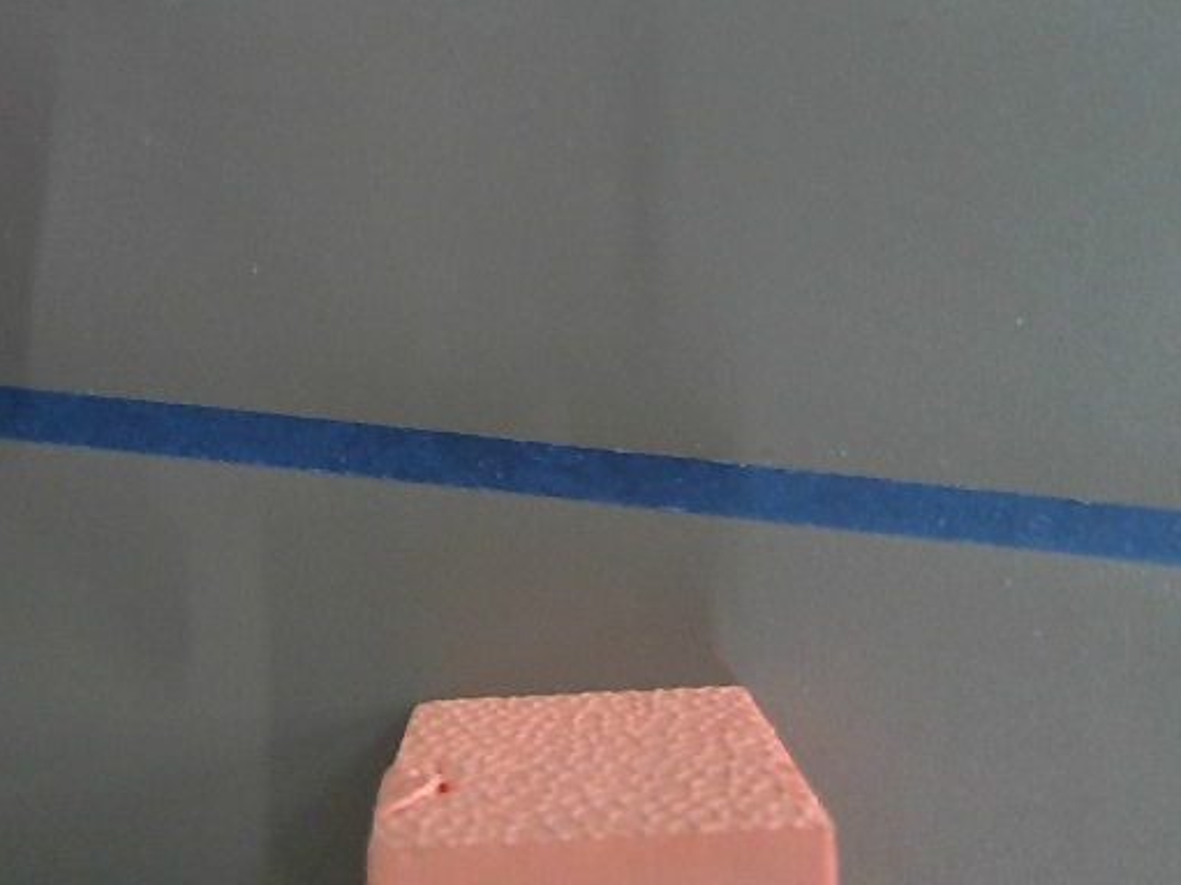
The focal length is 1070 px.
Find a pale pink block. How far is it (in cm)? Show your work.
Position in the image: (666, 786)
Endpoints: (382, 785), (807, 785)
Apparent size = 807 - 382 = 425 px
Actual size ≈ 6.0 cm
Depth = focal length * actual size / apparent size = 1070 * 6.0 / 425 = 15.1 cm
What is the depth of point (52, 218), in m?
0.200
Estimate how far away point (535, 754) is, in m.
0.164
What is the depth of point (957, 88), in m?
0.197
